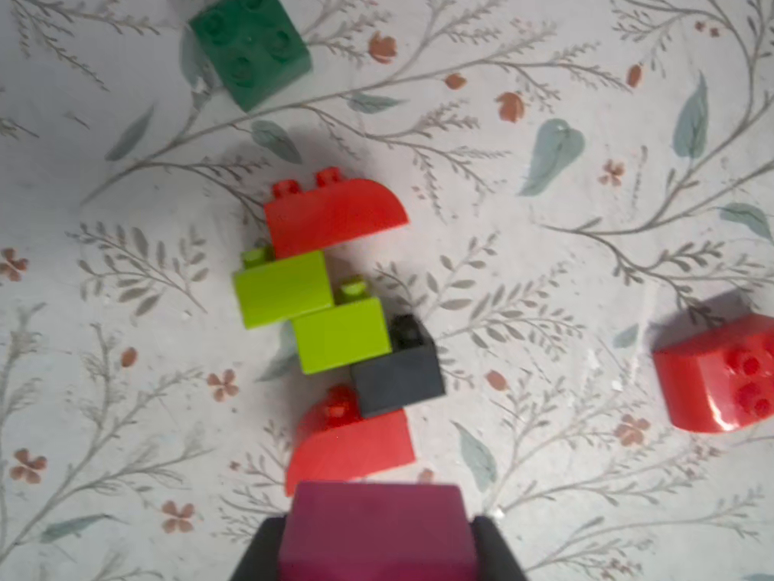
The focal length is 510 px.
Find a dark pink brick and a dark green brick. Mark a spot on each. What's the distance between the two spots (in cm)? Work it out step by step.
Dark pink brick: at (374, 523), depth ≈ 8.3 cm
Dark green brick: at (249, 41), depth ≈ 18.1 cm
Offset across the image ≈ 11.8 cm
Depth offset = 18.1 - 8.3 = 9.8 cm
Total distance = sqrt(offset across the image^2 + depth offset^2) = sqrt(11.8^2 + 9.8^2) = 15.3 cm
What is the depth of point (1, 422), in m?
0.202
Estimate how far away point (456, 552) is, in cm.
7.8
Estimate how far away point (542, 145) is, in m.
0.208
